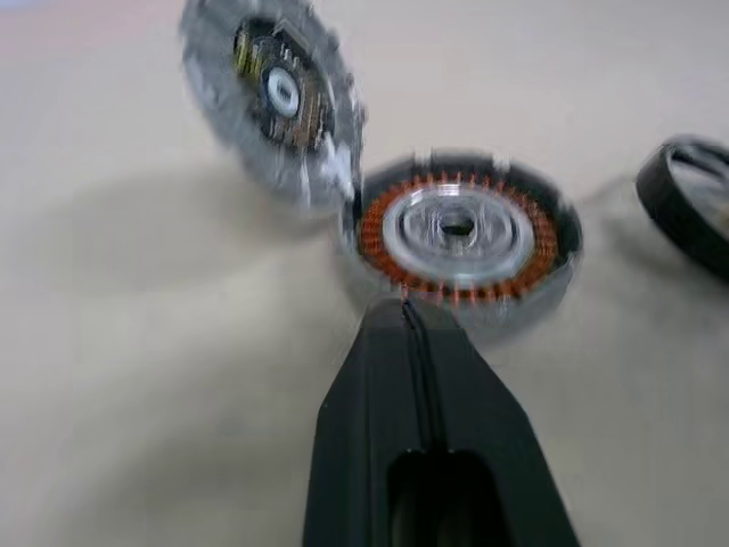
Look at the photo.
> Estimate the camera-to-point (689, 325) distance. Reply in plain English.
Looks like 16.4cm.
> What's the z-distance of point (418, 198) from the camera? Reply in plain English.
18.6cm or so.
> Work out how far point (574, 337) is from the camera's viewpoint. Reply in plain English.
Looks like 16.3cm.
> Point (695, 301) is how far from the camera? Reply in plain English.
That's 17.2cm.
